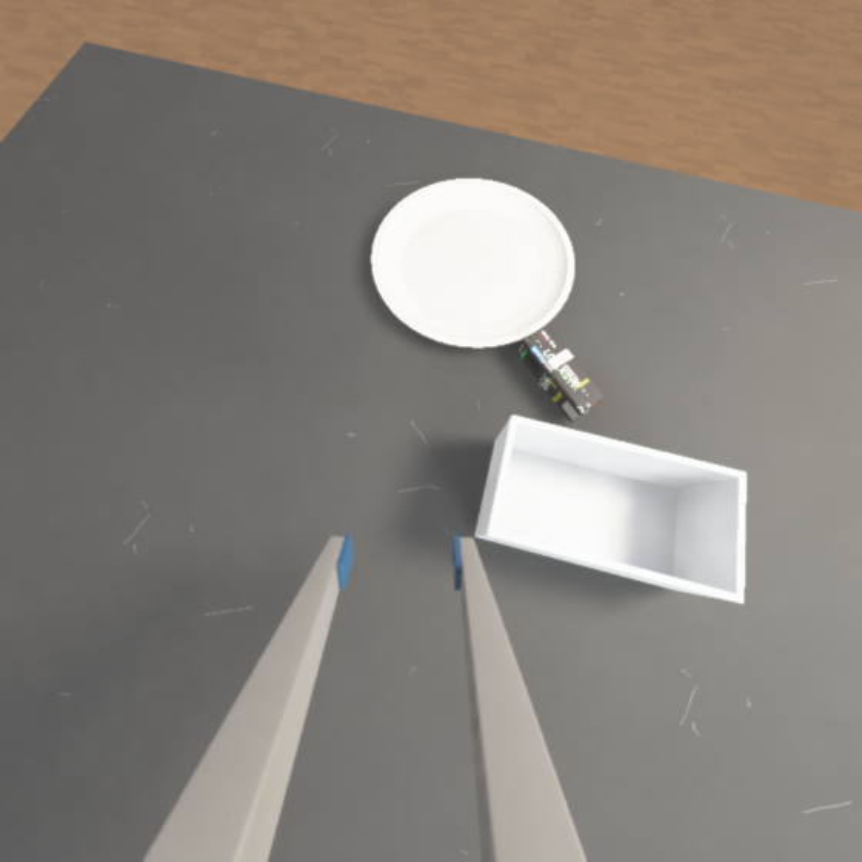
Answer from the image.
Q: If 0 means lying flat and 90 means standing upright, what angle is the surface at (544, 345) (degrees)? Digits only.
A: 0
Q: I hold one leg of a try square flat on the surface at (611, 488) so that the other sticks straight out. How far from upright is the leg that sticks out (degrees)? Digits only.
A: 0
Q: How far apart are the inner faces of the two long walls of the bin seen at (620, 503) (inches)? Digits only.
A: 2
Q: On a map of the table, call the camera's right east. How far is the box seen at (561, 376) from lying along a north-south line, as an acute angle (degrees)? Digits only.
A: 35
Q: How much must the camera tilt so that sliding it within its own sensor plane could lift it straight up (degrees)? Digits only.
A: 74
